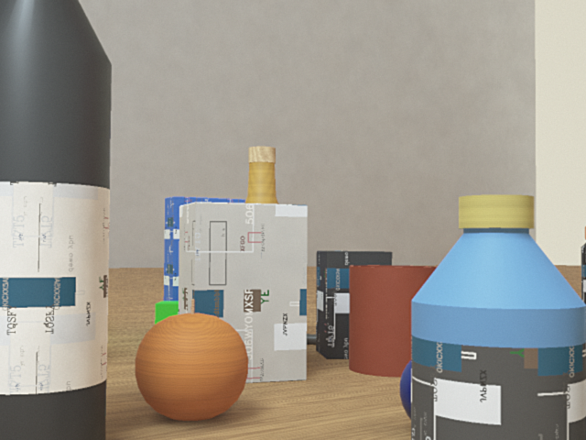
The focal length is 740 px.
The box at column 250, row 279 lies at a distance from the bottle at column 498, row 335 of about 39.9cm.
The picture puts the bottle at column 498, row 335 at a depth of 27.5cm.
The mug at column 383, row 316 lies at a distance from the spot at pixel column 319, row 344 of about 16.3cm.
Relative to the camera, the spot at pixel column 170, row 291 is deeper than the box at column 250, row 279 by 33.1cm.
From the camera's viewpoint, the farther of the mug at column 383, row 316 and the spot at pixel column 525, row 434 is the mug at column 383, row 316.
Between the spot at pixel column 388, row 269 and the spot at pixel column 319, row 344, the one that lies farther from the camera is the spot at pixel column 319, row 344.
